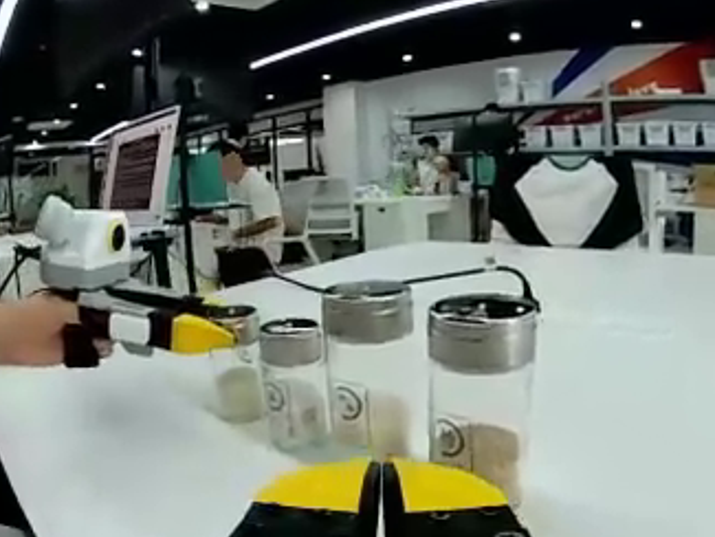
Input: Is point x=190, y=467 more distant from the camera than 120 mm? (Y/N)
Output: Y
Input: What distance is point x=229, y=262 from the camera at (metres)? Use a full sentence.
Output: The range from the camera to point x=229, y=262 is 2.460 m.
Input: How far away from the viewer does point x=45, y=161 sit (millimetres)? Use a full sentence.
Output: Looking through the camera, point x=45, y=161 is about 4476 mm away.
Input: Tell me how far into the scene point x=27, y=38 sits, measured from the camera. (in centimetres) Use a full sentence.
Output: Point x=27, y=38 sits 338.0 cm from the camera.
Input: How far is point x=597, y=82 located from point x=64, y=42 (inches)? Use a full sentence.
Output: The segment joining point x=597, y=82 and point x=64, y=42 has a length of 203.9 in.
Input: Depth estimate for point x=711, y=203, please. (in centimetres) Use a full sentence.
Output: Looking through the camera, point x=711, y=203 is about 219.0 cm away.
